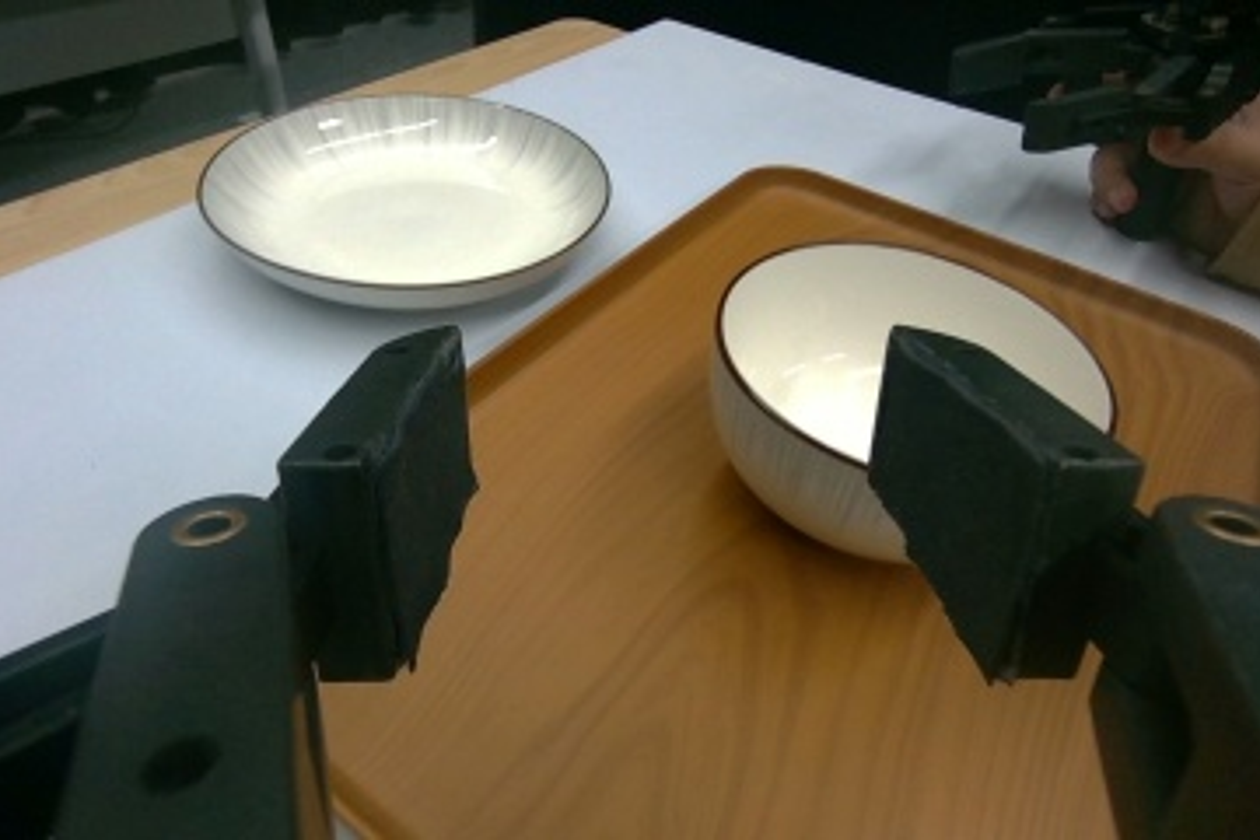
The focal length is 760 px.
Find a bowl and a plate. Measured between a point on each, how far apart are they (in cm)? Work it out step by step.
Bowl: at (827, 351), depth ≈ 27.2 cm
Plate: at (404, 187), depth ≈ 39.0 cm
Difference across the image ≈ 20.9 cm
Depth difference = 39.0 - 27.2 = 11.8 cm
Distance = √(difference across the image² + depth difference²) = √(20.9² + 11.8²) = 24.0 cm
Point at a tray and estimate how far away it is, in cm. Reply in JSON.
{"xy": [635, 645], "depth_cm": 22.0}
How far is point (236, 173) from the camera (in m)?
0.349
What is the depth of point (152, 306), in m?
0.315
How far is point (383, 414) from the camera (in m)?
0.082
